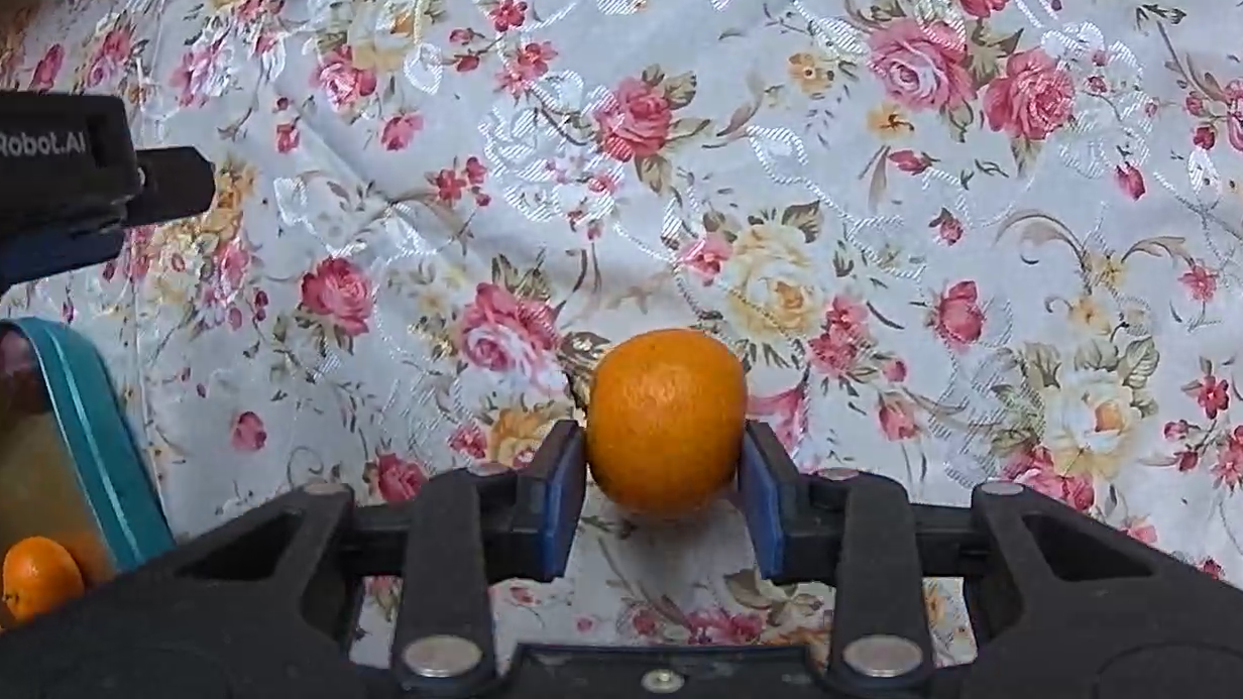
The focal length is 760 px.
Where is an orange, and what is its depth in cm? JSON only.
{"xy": [666, 413], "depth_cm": 13.5}
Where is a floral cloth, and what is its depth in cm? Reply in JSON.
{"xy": [946, 7], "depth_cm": 19.7}
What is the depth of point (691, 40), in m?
0.21
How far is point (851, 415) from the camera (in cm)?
18.7
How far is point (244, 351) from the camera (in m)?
0.22
